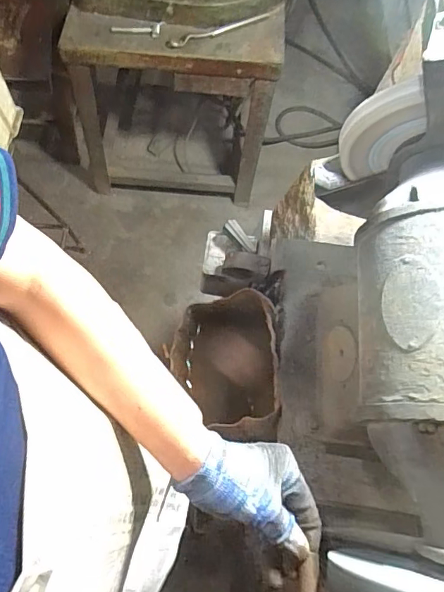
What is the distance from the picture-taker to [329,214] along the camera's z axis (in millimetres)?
832

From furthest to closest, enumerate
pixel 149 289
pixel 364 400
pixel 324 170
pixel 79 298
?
pixel 149 289, pixel 324 170, pixel 364 400, pixel 79 298

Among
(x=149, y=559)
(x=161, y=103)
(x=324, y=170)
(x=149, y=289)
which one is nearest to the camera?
(x=149, y=559)

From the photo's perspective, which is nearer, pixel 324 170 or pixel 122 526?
pixel 122 526

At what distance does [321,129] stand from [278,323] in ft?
4.109

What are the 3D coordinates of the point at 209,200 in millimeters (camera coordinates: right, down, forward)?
(-45, -336, 1577)

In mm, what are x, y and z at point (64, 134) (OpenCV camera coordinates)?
(-530, -546, 1449)

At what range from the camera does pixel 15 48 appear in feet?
3.910

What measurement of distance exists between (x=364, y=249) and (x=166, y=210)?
3.825 feet

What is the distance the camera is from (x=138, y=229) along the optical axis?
5.025 feet

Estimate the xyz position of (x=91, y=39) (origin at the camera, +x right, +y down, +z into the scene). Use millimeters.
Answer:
(-296, -586, 960)

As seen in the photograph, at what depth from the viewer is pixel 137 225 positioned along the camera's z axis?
1531 millimetres

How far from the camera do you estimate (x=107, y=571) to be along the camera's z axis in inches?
14.52

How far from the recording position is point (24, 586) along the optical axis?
0.849 ft

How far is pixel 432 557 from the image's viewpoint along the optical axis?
381mm

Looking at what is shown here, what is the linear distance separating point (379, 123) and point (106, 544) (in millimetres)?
459

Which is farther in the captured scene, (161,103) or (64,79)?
(161,103)

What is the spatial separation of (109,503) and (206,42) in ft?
3.213

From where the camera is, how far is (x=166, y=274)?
148.6 cm

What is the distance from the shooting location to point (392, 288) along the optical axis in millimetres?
410

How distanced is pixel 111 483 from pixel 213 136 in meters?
1.549

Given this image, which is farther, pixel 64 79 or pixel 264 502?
pixel 64 79

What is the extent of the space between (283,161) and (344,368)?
51.30 inches
